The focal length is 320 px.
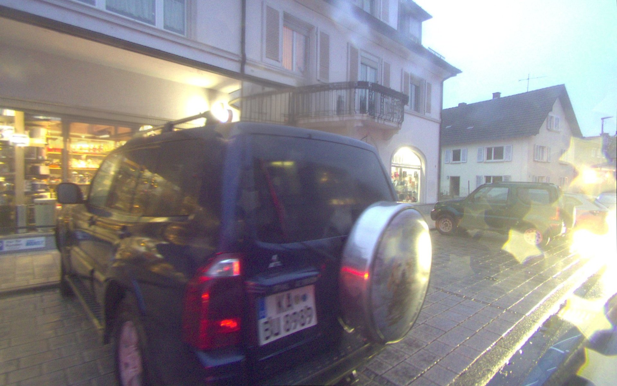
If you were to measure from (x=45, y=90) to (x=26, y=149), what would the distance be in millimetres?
1169

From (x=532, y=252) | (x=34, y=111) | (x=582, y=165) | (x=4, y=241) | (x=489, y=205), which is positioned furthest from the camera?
(x=582, y=165)

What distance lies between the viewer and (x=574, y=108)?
2813cm

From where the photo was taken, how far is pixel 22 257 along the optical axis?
209 inches

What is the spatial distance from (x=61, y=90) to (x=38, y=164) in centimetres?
226

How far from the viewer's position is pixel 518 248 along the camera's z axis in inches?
316

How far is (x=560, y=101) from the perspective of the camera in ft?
90.9

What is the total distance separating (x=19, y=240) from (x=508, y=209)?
11.0m

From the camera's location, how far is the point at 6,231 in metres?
5.61

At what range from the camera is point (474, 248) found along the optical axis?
25.6 feet

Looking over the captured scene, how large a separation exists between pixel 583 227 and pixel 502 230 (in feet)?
9.69

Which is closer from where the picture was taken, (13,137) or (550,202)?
(13,137)

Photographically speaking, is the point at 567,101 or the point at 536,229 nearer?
the point at 536,229

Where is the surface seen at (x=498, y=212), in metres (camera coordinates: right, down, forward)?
(5.42, 0.61, 8.91)

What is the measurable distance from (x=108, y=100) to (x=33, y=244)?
2.93 meters

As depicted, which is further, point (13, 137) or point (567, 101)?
point (567, 101)

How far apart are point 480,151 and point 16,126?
102 ft

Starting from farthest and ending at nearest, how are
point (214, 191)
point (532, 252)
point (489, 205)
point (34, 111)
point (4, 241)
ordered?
point (489, 205)
point (532, 252)
point (34, 111)
point (4, 241)
point (214, 191)

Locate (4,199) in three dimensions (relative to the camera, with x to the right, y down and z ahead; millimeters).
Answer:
(-5457, 176, 5807)

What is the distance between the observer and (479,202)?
929 cm

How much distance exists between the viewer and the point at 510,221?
8.69 meters

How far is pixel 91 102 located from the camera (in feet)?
20.6

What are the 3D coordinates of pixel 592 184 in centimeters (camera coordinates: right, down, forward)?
(2610, -41, 2893)
